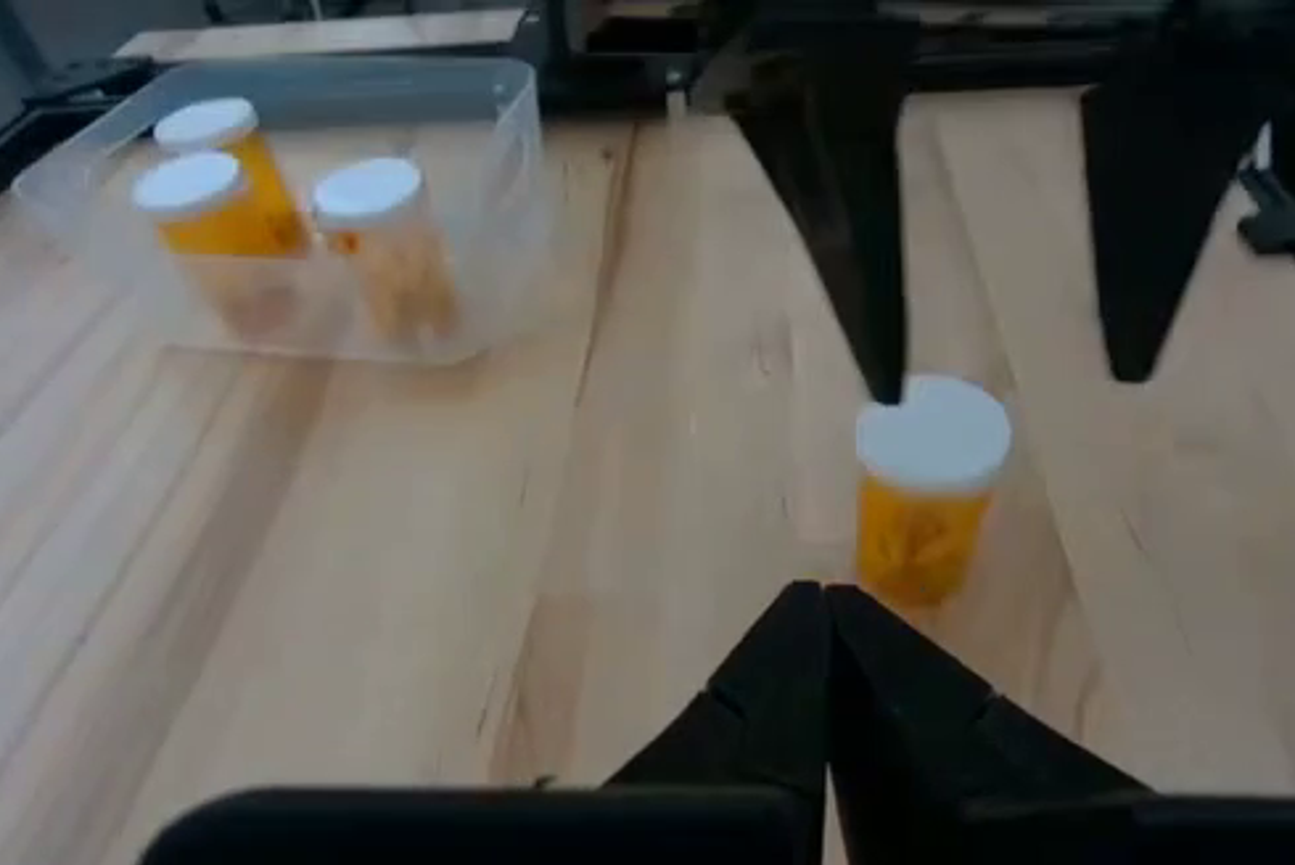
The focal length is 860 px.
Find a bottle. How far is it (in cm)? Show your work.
Position in the image: (371, 194)
Opposite edges: (356, 163), (412, 336)
Size in pixels = sqrt((412 - 356)^2 + (336 - 163)^2) = 182 px
True size ≈ 7.7 cm
Distance from the camera = focal length * true size / size in pixels = 860 * 7.7 / 182 = 36.4 cm
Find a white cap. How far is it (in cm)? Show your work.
Position in the image: (936, 437)
Opposite edges: (857, 435), (1008, 435)
Size in pixels = 1008 - 857 = 151 px
True size ≈ 4.3 cm
Distance from the camera = focal length * true size / size in pixels = 860 * 4.3 / 151 = 24.5 cm
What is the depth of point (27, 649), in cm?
30.2
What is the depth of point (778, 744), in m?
0.065
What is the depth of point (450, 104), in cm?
49.6
